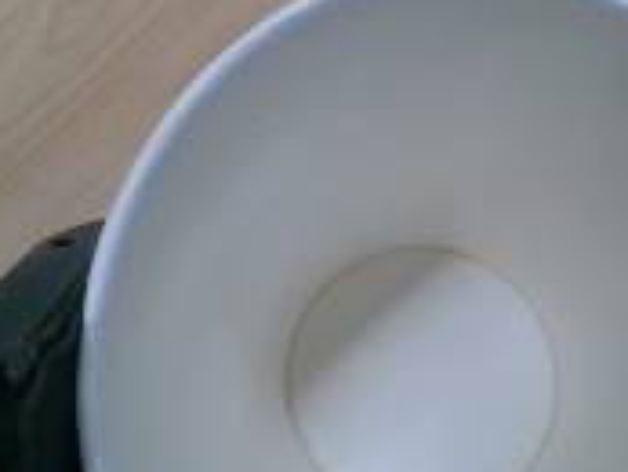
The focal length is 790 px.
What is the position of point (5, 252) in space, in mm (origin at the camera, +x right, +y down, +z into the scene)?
(-66, 4, 173)

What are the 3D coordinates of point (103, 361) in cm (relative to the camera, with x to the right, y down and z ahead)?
(-2.0, 1.2, 7.7)

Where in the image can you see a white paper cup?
[466, 346]

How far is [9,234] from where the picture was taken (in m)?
0.174

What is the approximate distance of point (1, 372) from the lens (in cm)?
6.7

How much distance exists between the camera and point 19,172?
0.178 meters

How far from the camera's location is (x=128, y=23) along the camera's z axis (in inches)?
7.36

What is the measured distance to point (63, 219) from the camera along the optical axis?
0.572 ft

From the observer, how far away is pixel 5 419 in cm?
6.8

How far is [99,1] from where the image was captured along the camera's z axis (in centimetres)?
18.9

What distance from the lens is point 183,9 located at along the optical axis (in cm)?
18.7
